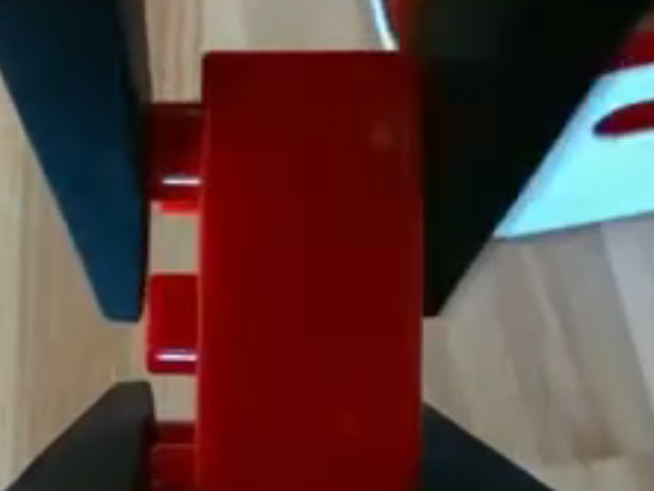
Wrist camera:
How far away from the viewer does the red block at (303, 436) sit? 8.2 cm
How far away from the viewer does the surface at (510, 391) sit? 24.6 cm
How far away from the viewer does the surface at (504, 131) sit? 8.4 cm
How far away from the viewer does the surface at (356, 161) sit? 8.6 cm
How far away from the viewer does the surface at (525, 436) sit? 24.1 cm
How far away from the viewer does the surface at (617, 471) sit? 23.6 cm
